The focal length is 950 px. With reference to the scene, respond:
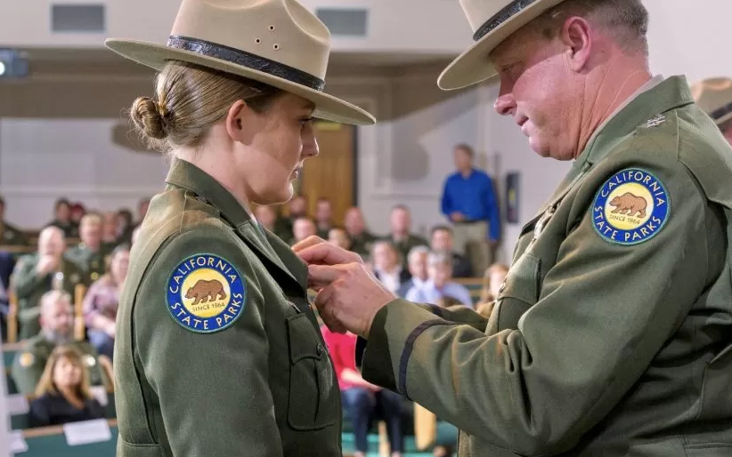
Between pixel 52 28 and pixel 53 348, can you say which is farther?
pixel 52 28

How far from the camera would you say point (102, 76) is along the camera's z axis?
12048 millimetres

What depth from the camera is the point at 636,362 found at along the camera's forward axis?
118cm

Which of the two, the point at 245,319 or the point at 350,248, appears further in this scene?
the point at 350,248

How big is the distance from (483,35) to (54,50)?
340 inches

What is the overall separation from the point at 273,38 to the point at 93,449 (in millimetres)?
2716

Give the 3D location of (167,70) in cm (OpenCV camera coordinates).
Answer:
(-28, -22, 133)

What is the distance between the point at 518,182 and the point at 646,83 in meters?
8.61

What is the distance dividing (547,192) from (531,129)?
7197 millimetres

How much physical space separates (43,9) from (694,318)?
8.59 m

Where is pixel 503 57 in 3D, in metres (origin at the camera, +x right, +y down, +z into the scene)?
(0.21, -0.26, 1.43)

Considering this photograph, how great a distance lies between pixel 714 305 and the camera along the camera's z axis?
1.21 m

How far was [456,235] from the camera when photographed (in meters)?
10.0

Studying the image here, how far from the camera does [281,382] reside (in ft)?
4.06

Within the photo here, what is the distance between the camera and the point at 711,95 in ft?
11.5

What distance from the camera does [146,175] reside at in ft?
39.8

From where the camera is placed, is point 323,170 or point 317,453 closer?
point 317,453

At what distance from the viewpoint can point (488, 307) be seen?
176 cm

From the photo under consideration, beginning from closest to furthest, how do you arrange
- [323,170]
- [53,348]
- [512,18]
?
[512,18] < [53,348] < [323,170]

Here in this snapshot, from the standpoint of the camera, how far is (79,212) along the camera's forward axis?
10656 millimetres

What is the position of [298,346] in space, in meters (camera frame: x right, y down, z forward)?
(-0.09, 0.16, 1.25)

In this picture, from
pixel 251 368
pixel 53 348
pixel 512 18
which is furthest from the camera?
pixel 53 348

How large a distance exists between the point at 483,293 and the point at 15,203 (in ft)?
26.1
